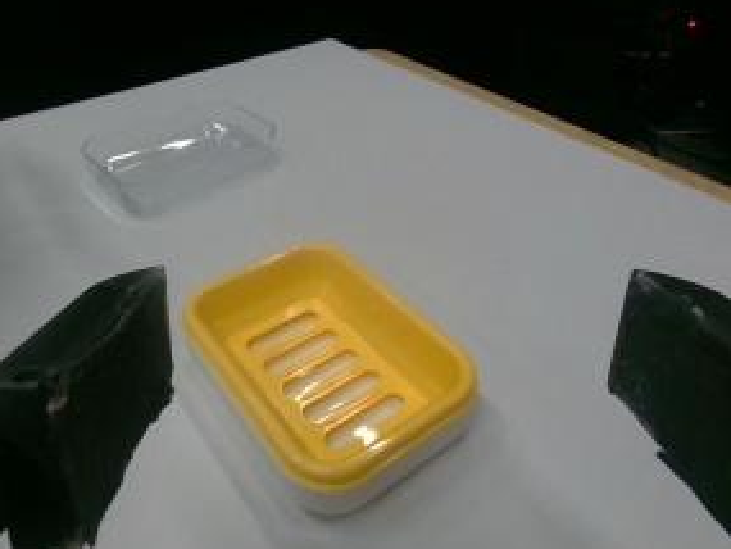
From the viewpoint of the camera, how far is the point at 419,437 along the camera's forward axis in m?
0.221

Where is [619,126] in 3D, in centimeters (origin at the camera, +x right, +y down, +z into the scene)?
(89.6, -52.2, 201.6)

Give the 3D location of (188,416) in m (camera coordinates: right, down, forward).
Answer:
(-0.085, 0.068, 0.262)

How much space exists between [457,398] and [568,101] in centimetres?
175.1

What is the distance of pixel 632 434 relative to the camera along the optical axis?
26.3 cm

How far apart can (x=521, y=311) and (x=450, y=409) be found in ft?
0.383

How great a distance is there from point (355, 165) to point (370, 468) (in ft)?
0.972

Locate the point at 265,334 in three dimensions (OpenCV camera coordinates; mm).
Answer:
(-52, 31, 286)

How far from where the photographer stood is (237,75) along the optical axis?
2.001 ft

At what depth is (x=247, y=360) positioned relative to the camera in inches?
10.70

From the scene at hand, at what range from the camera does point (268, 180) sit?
1.425 feet

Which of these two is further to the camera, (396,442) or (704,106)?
(704,106)

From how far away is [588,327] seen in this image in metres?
0.317

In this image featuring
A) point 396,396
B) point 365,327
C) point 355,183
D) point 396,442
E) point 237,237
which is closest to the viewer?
point 396,442

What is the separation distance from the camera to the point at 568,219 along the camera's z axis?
0.400 meters

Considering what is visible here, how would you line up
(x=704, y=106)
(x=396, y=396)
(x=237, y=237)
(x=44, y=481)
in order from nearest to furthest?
(x=44, y=481) < (x=396, y=396) < (x=237, y=237) < (x=704, y=106)

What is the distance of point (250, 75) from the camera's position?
61.0 centimetres

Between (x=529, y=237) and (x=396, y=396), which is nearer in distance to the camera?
(x=396, y=396)

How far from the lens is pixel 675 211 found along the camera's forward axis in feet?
1.352

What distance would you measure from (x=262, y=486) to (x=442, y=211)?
0.781 feet

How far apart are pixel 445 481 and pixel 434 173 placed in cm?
26.8

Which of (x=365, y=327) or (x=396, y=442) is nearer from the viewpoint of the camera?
(x=396, y=442)

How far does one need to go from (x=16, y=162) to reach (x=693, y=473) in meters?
0.518
